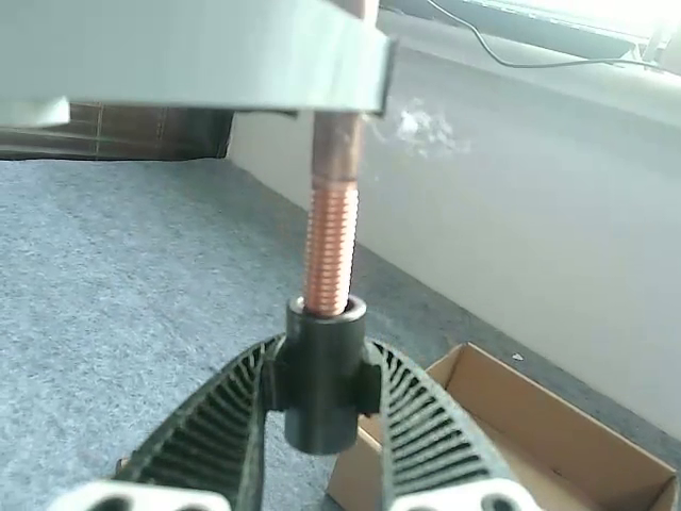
Determine whether the black sleeve at (322, 372) is positioned at a distance of less than 8 cm from the camera.
(1) Yes
(2) No
(2)
Is it pixel (135, 365) or pixel (603, 42) that's closer to the camera?
(1) pixel (135, 365)
(2) pixel (603, 42)
(1)
Guess how far pixel (512, 112) is from the lens.
(1) 46.6 cm
(2) 89.5 cm
(1)
Distance of pixel (610, 181) from the lens?
(1) 83.8 cm
(2) 42.0 cm
(2)
Please compute the straight-line distance between pixel (603, 42) and the black sleeve at (322, 372).
(1) 71.5 cm
(2) 12.3 cm
(3) 22.2 cm
(4) 39.8 cm
(4)
Do you think pixel (173, 168) or pixel (158, 363) is closer to the camera?
(1) pixel (173, 168)
(2) pixel (158, 363)
(2)
Quick one: depth of pixel (45, 184)?
(1) 96.0 cm
(2) 52.9 cm
(3) 174.5 cm
(2)
